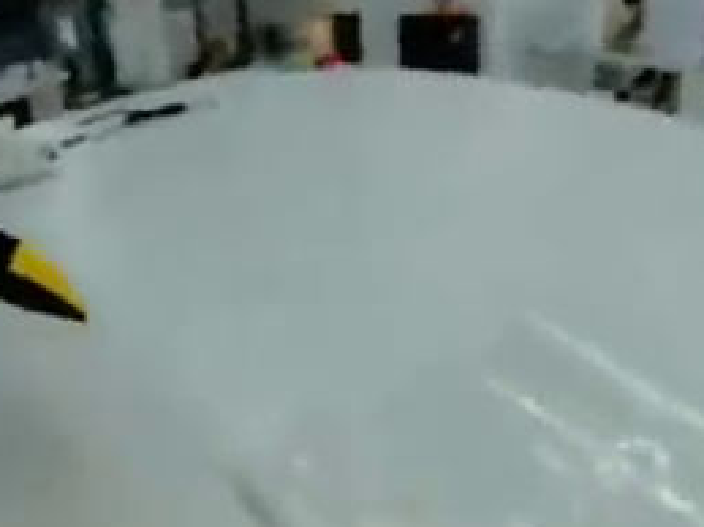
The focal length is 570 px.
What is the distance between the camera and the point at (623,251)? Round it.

Approximately 43 centimetres.

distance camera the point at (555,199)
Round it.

Approximately 53 centimetres.

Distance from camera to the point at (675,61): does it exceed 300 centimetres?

No.

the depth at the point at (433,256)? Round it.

Approximately 43 centimetres.

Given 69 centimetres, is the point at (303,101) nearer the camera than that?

No.

